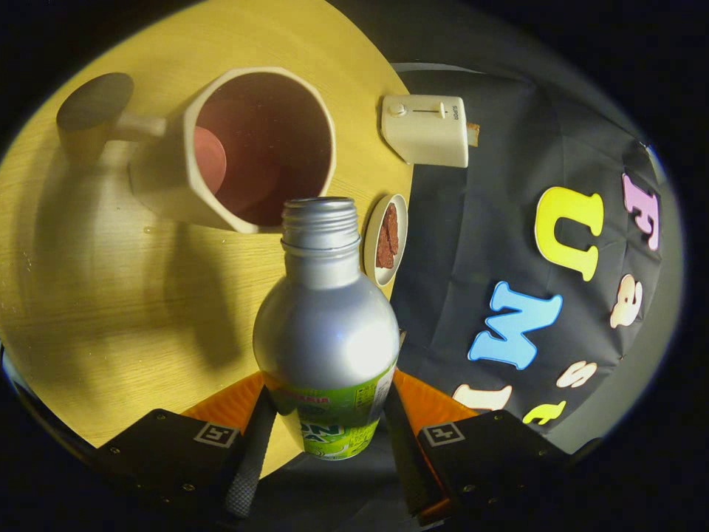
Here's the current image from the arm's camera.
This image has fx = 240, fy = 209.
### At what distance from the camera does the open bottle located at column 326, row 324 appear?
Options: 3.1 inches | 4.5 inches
3.1 inches

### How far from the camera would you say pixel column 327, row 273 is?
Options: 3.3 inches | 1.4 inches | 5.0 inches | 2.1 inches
3.3 inches

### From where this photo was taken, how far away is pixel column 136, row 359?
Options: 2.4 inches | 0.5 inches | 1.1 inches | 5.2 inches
5.2 inches

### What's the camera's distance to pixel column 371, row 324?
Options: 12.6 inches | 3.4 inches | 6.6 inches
3.4 inches

